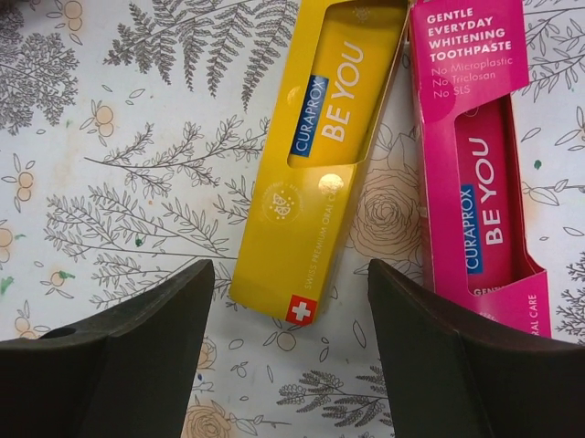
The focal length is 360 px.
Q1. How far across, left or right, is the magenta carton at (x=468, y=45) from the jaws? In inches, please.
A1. right 2.4

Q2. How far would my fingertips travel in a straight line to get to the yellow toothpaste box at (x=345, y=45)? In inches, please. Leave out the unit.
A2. 3.6

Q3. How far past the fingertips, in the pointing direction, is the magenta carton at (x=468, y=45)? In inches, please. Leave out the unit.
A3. 1.6

